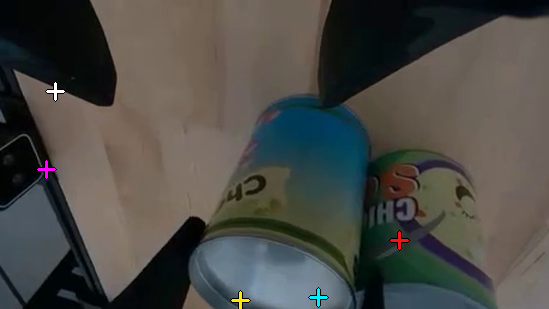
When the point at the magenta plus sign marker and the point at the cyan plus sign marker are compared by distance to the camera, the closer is the point at the cyan plus sign marker.
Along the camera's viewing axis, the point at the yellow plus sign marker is 16.7cm out.
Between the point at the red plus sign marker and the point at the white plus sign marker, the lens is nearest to the point at the red plus sign marker.
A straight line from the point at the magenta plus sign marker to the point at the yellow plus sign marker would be 21.9cm long.
